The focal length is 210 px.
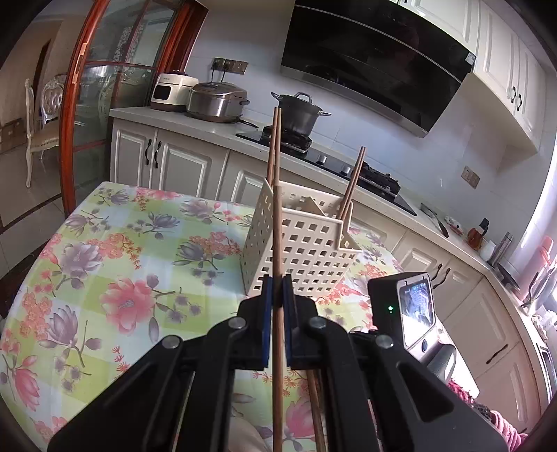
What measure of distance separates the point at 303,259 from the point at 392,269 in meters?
0.369

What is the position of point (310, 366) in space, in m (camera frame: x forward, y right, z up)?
(0.064, 0.012, -0.048)

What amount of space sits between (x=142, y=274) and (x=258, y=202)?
0.191 m

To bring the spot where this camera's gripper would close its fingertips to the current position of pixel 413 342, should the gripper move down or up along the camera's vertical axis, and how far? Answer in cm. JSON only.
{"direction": "down", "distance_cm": 5.4}

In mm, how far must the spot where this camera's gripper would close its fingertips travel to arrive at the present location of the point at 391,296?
92

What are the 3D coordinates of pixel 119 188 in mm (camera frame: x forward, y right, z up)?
(385, -356, 91)

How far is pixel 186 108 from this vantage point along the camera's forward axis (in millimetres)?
909

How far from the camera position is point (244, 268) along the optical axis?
0.313 metres

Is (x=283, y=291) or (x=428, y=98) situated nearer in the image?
(x=283, y=291)

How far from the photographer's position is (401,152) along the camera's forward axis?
1.083m

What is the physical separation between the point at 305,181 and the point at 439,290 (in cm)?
84.0

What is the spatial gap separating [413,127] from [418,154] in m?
0.208

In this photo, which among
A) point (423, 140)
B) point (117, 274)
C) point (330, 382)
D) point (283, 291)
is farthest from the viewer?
point (423, 140)

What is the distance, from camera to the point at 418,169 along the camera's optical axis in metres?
1.095

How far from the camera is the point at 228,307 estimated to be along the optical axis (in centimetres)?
26.5

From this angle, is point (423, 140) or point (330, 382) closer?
point (330, 382)

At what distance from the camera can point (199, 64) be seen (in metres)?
1.083

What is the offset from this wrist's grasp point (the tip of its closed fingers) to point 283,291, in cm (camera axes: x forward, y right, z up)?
(-2.6, 0.3, 0.3)

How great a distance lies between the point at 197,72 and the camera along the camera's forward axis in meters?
1.114

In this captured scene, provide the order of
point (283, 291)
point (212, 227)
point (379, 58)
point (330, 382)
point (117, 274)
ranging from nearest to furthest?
point (330, 382), point (283, 291), point (117, 274), point (212, 227), point (379, 58)

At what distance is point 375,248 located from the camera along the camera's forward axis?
22.97 inches

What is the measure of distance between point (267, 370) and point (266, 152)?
655mm

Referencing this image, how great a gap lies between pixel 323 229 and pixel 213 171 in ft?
2.216

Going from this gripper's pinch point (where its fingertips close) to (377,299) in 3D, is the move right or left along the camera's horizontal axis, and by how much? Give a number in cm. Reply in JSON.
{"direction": "right", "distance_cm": 8.2}

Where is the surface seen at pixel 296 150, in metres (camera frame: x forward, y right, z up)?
(0.873, 0.079, 0.337)

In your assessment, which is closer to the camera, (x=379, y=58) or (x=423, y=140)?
(x=379, y=58)

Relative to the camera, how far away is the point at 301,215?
22.6cm
